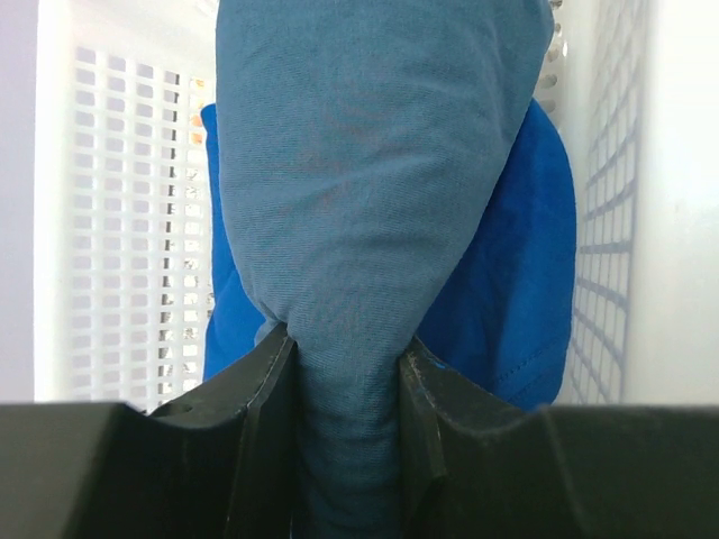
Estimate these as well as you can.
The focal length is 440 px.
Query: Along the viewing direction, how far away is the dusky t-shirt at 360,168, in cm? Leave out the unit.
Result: 10.9
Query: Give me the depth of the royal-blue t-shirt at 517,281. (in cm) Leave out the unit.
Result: 16.2
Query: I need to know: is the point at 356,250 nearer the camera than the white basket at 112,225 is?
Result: yes
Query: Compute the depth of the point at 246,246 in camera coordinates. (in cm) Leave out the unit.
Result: 11.9
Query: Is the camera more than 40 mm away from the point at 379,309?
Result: yes
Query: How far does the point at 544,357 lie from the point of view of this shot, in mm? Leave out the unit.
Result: 158
